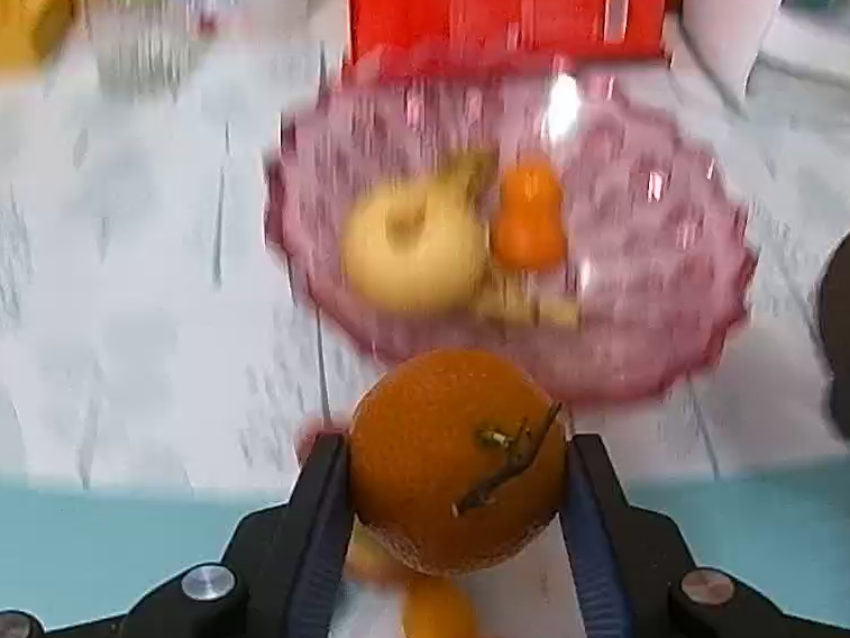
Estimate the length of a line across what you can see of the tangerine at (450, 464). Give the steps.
Physical size ≈ 3.7 cm
Opposite edges: (377, 538), (532, 383)
Size in pixels = √((532 - 377)² + (538 - 383)²) = 219 px
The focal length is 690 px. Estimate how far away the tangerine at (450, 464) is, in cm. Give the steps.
Depth = focal length · physical size / size in pixels = 690 · 3.7 / 219 = 11.7 cm
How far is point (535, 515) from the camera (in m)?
0.108
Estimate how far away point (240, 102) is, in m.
0.496
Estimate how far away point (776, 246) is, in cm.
47.8
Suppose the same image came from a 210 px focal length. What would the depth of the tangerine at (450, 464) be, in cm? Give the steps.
Depth = focal length · physical size / size in pixels = 210 · 3.7 / 219 = 3.5 cm
